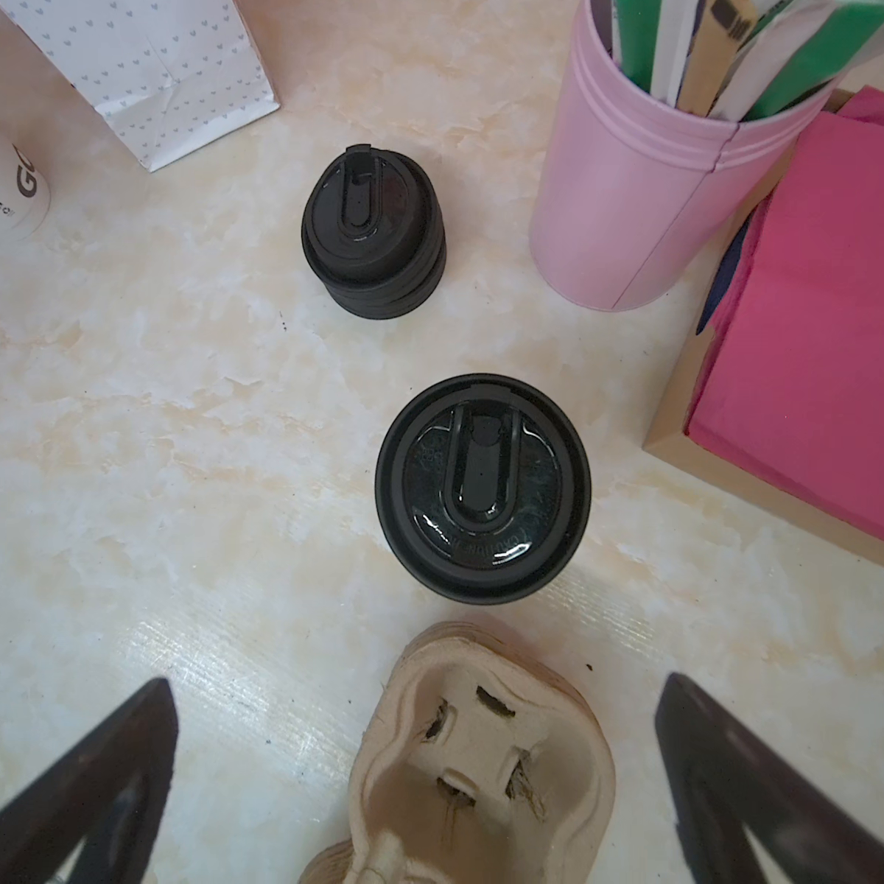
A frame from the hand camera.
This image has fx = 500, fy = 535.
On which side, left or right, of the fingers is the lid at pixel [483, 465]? right
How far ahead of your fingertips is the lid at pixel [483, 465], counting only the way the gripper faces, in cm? 10.6 cm
